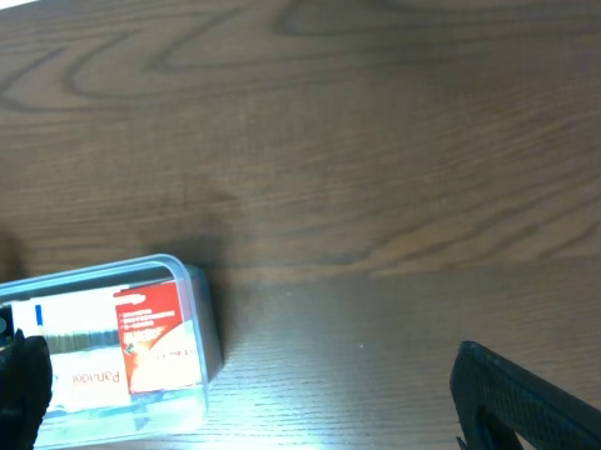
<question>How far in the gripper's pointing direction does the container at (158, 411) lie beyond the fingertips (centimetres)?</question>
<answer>About 17.6 cm.</answer>
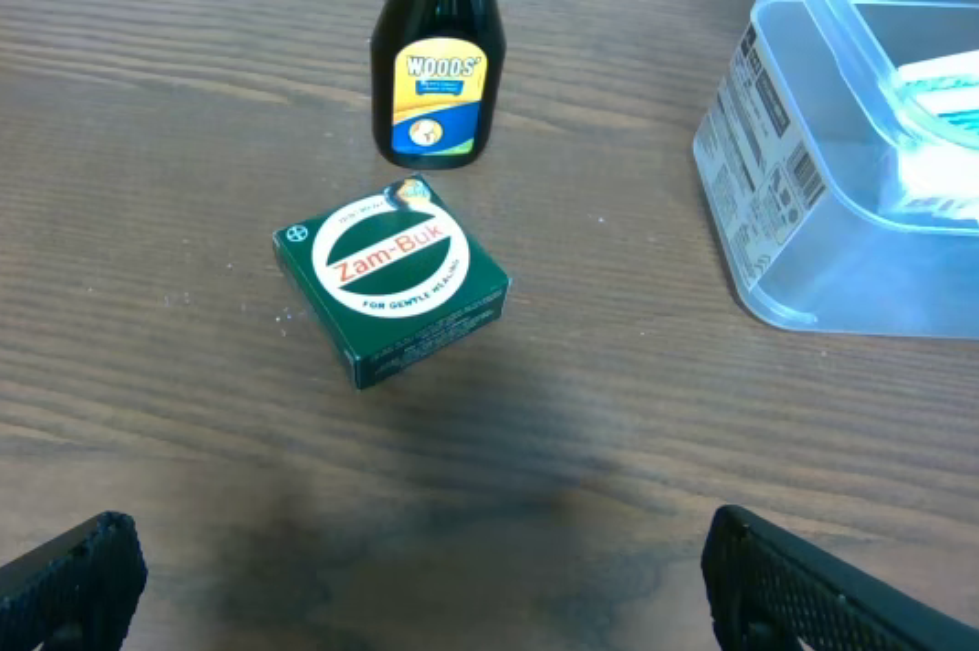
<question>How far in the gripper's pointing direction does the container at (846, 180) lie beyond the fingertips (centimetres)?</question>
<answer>About 11.5 cm.</answer>
